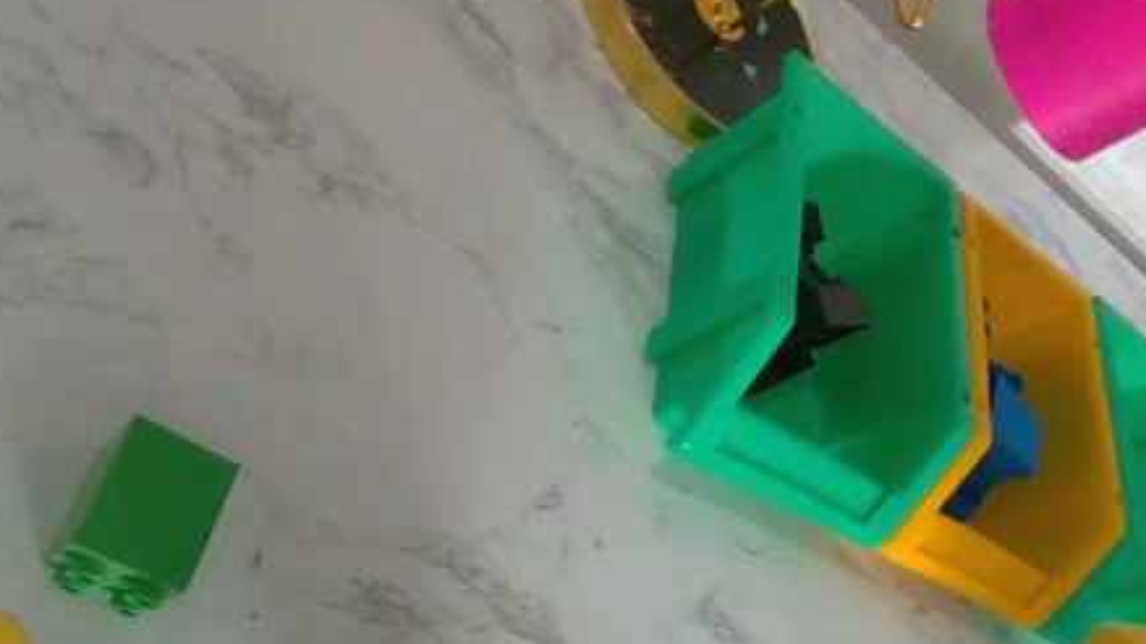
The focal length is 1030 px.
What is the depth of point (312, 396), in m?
0.338
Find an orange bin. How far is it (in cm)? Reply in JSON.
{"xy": [1045, 530], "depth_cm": 50.6}
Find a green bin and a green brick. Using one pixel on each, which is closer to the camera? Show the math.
Green bin: at (788, 451), depth: about 40.8 cm
Green brick: at (142, 517), depth: about 26.1 cm
Comparison: 26.1 < 40.8
Answer: green brick
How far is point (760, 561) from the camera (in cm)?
44.0
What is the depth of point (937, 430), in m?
0.432
